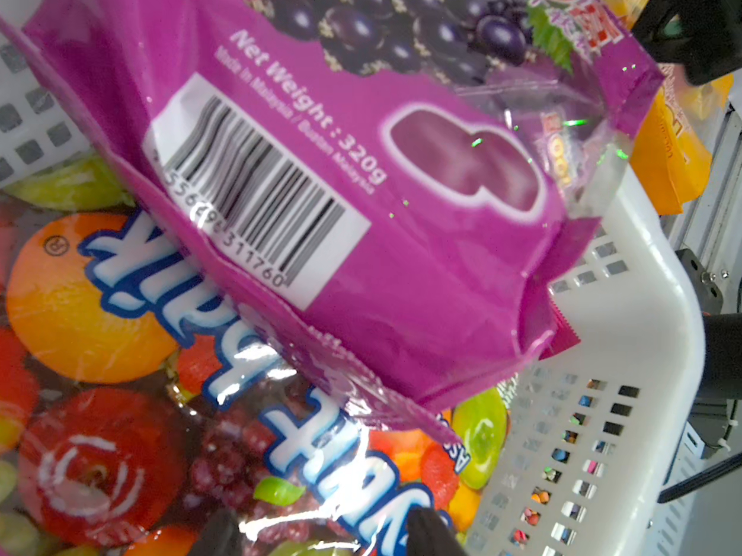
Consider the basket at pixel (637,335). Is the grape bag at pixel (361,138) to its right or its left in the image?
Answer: Left
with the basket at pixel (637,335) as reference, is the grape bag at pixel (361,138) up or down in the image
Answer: Up
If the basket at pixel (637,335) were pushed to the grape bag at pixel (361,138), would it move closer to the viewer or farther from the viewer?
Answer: Closer
